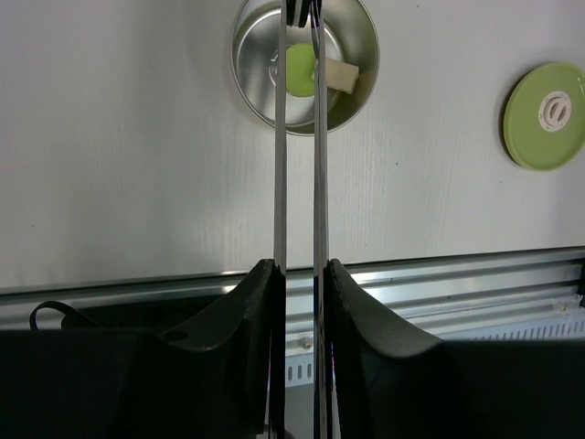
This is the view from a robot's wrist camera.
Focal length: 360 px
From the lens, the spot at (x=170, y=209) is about 33.0 centimetres away.
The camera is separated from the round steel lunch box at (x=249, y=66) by 31.4 centimetres.
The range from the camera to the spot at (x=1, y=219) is 29.9 centimetres.
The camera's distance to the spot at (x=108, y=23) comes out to 28.4 centimetres.
